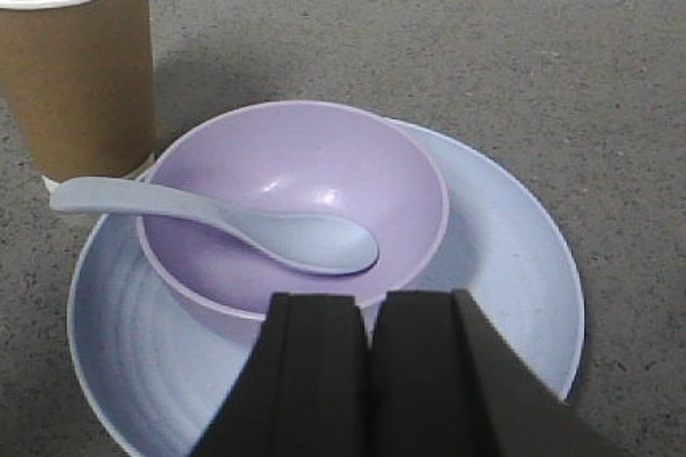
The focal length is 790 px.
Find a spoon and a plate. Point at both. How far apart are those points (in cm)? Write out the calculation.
Spoon: at (292, 234), depth ≈ 39.4 cm
Plate: at (513, 293), depth ≈ 37.3 cm
Difference across the image ≈ 10.9 cm
Depth difference = 39.4 - 37.3 = 2.1 cm
Straight-line distance = √(difference across the image² + depth difference²) = √(10.9² + 2.1²) = 11.1 cm
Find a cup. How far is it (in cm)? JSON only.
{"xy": [59, 46], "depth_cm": 34.7}
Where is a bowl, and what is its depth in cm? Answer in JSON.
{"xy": [323, 167], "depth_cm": 40.7}
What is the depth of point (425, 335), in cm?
10.6
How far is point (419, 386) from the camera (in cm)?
9.5
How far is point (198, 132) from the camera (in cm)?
37.8
